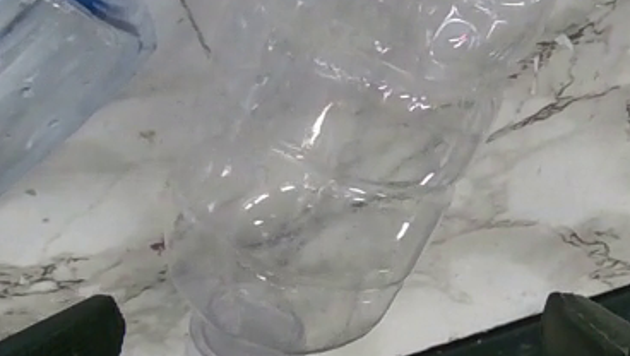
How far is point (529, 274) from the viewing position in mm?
249

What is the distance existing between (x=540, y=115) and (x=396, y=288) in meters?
0.073

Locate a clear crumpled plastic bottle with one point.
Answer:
(372, 105)

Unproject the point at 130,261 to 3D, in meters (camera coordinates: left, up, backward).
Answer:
(0.054, -0.025, -0.224)

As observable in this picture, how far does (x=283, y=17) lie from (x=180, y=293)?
91 millimetres

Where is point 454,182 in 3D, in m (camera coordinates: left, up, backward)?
(-0.043, -0.001, -0.227)

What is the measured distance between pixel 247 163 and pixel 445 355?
10.7 cm

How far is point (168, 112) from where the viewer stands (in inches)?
8.03

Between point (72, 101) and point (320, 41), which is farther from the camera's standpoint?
point (320, 41)

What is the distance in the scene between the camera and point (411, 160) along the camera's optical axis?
8.72 inches

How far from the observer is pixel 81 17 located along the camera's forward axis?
14.4 cm

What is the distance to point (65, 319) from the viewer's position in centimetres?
12.8

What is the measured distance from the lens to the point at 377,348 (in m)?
0.255

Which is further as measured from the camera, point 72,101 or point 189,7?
point 189,7

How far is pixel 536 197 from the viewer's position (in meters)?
0.235

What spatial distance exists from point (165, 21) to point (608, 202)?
0.494ft

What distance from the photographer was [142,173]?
21.1cm
